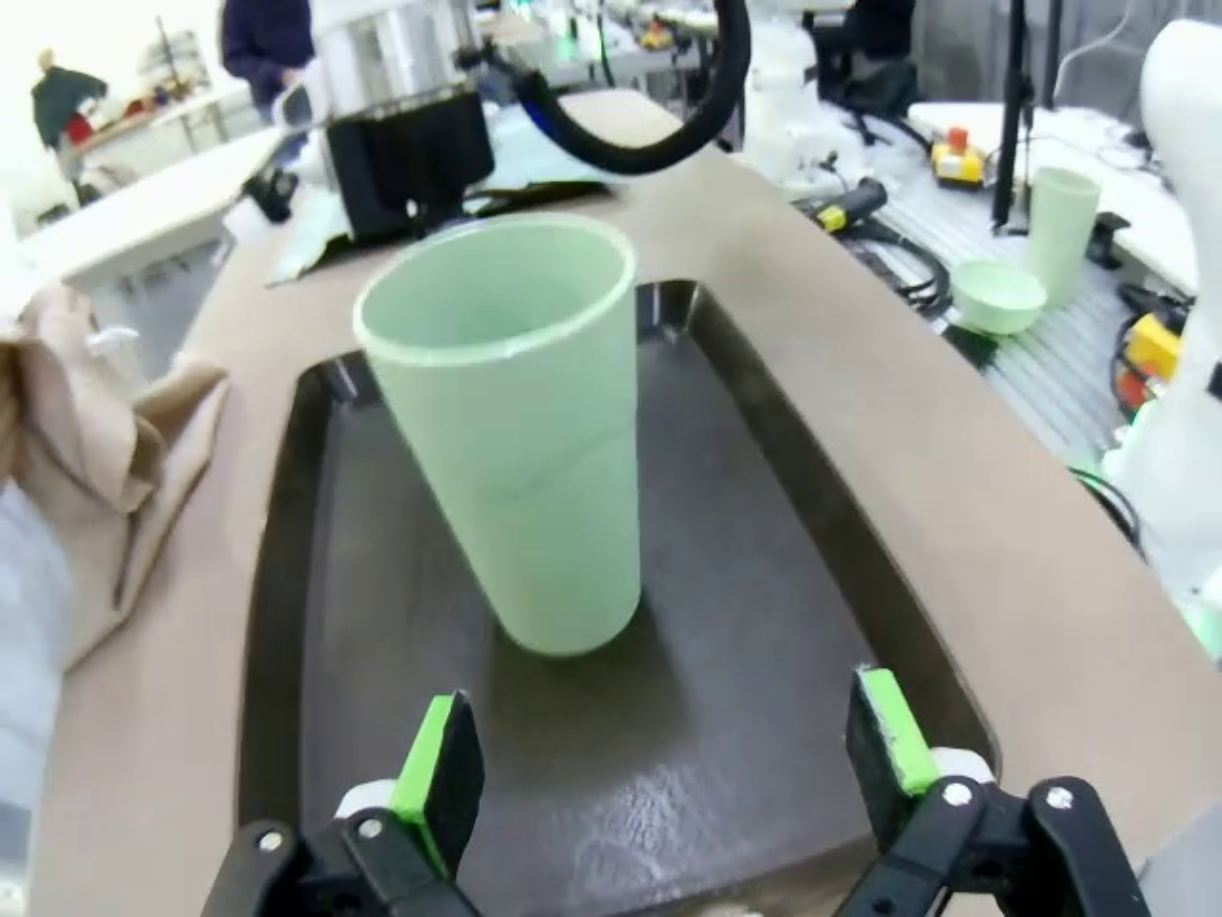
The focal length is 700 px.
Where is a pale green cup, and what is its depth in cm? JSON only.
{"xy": [472, 304], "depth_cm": 25.5}
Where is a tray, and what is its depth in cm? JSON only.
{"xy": [669, 768], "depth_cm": 25.1}
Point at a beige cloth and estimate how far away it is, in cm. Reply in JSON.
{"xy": [107, 463], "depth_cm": 33.5}
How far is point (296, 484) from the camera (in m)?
0.39
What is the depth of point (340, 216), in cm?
68.2
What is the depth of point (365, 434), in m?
0.42
